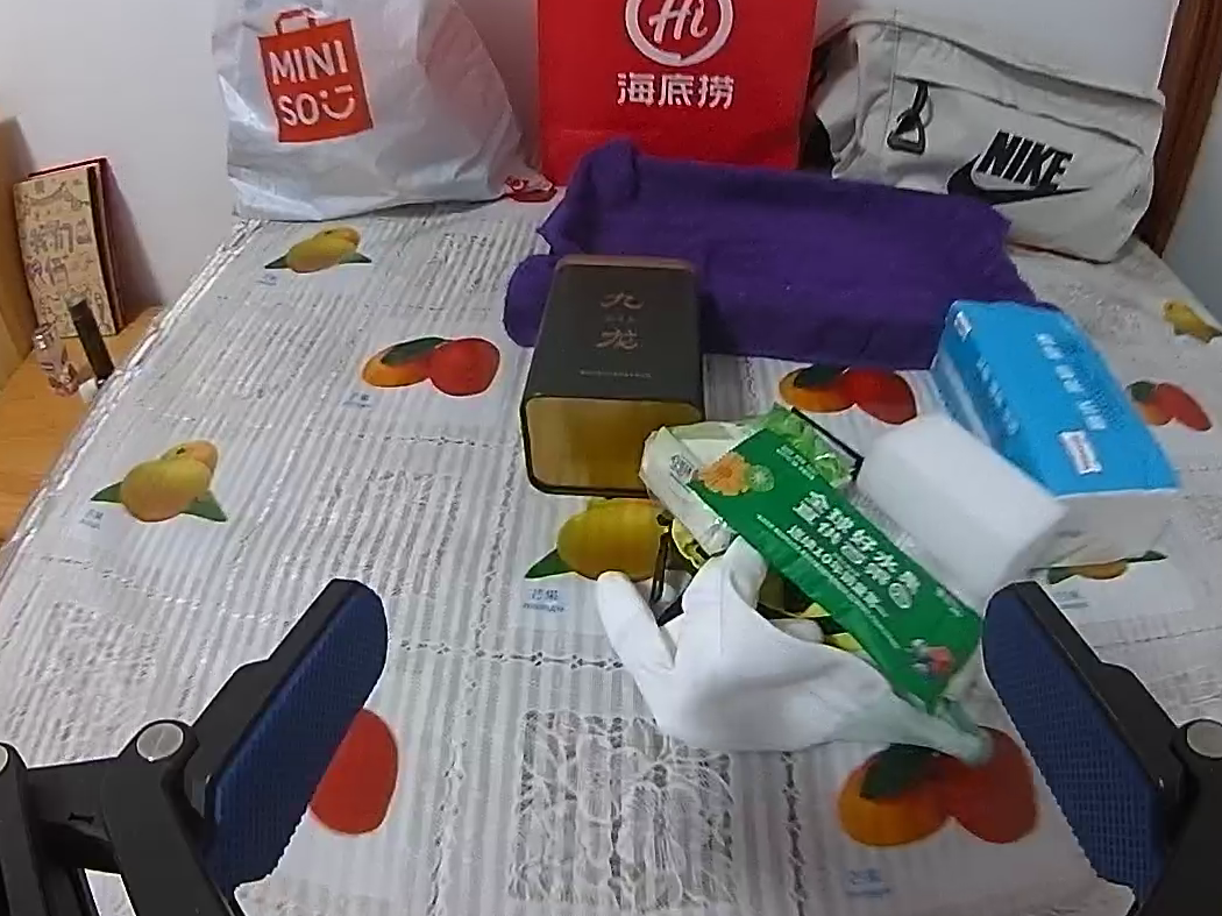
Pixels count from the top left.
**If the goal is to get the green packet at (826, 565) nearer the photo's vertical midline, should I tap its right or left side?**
Right.

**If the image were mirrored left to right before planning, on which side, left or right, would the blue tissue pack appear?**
Left.

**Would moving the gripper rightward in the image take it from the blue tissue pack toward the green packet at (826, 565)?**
No.

